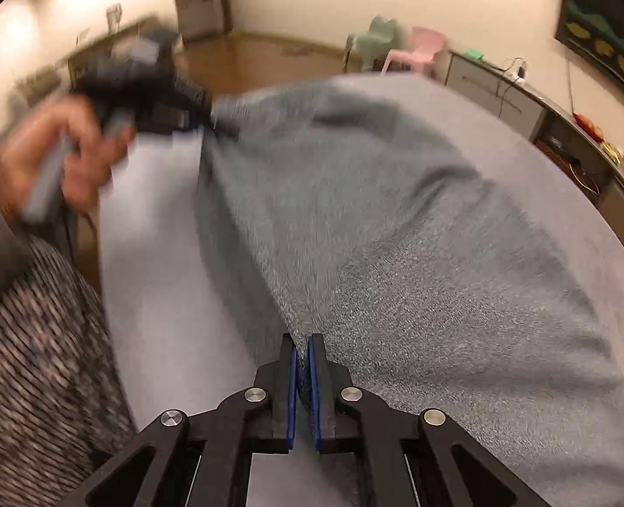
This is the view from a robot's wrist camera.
real distance the spot at pixel (171, 284) to the spot at pixel (459, 128) (inches) = 20.0
the spot at pixel (253, 395) distance from lens (inches) = 3.0
distance camera to the spot at pixel (207, 336) (inches) = 6.3
closest between the spot at pixel (459, 128) and the spot at pixel (171, 284) = spot at pixel (171, 284)
farther target (the spot at pixel (452, 446), the spot at pixel (174, 260)) = spot at pixel (174, 260)
